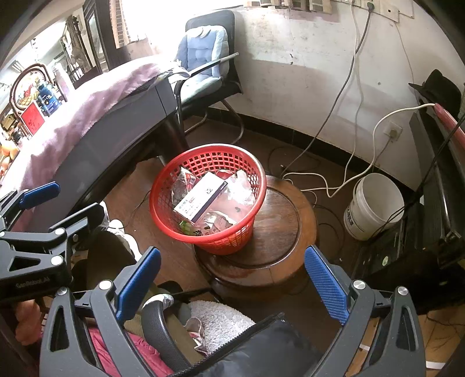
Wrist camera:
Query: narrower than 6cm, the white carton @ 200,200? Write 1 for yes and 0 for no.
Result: 1
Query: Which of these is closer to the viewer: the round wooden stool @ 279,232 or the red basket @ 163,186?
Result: red basket
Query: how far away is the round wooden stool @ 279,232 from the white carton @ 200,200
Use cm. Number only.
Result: 21.9
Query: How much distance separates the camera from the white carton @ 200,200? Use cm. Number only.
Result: 30.0
